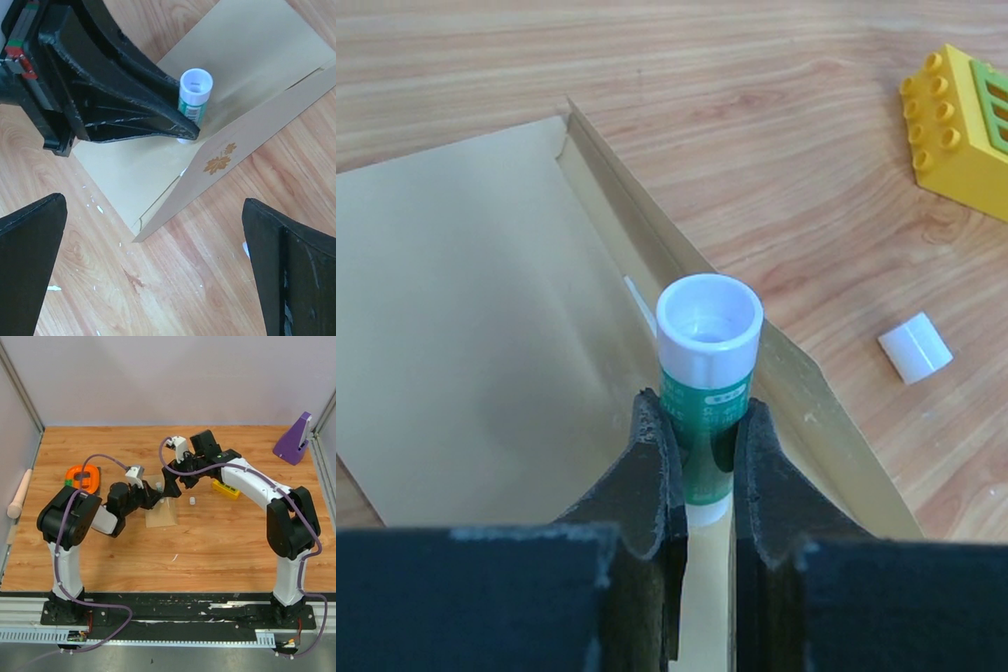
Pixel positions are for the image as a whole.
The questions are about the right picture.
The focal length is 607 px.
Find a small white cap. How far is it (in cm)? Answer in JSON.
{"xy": [918, 347], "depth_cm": 22.0}
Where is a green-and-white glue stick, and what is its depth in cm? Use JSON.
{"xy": [709, 367], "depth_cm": 10.8}
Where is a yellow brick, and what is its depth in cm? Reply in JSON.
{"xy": [990, 134], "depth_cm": 27.2}
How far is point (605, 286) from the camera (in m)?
0.18
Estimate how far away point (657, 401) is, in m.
0.13
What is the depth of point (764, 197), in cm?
23.4
